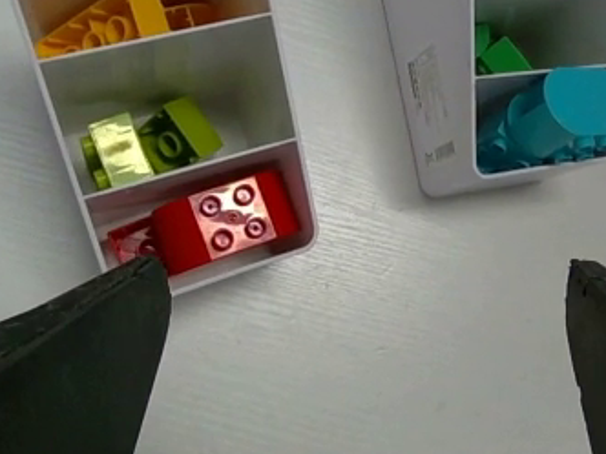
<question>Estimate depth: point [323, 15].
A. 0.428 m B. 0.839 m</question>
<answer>A.</answer>
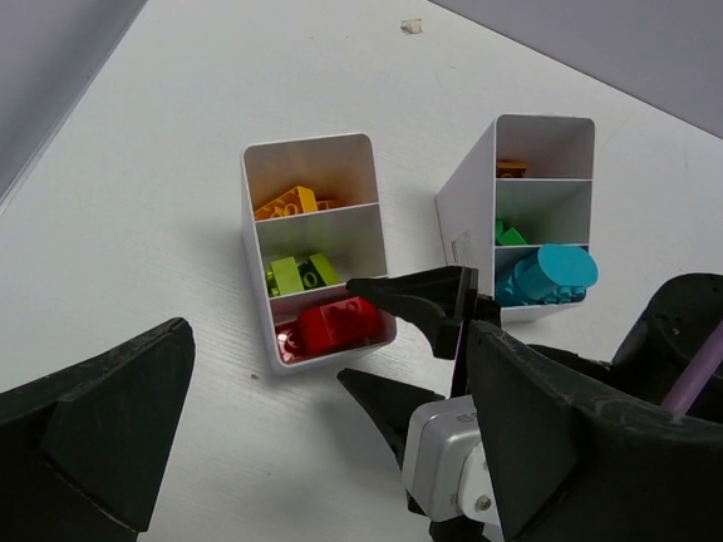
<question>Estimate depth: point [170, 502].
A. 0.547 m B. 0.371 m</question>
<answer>B.</answer>
